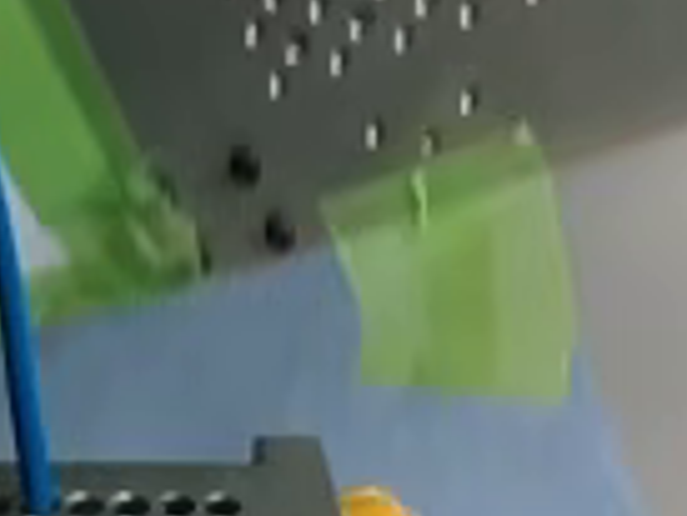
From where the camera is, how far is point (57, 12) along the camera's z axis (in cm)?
45.4

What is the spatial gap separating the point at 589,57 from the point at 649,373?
0.301 metres

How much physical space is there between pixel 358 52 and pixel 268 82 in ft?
0.095

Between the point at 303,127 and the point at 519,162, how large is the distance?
0.233 feet

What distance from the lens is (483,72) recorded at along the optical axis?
0.484m

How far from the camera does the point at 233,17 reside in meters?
0.461

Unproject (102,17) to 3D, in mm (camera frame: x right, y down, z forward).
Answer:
(-72, -73, 456)

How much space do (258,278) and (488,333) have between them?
0.314ft

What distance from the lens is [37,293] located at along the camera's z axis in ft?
1.737

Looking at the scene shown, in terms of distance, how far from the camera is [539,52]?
18.94 inches

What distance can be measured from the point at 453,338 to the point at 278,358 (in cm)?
10.5

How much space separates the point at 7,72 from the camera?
0.464 meters

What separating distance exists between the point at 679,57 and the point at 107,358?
232 millimetres

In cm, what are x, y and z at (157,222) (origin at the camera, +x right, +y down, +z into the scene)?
(-6.1, -1.2, 50.4)

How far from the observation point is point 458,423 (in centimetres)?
68.0

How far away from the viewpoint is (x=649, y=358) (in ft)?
2.464

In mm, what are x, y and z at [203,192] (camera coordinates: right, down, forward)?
(-46, -22, 501)

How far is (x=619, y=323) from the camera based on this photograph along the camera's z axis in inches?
29.16
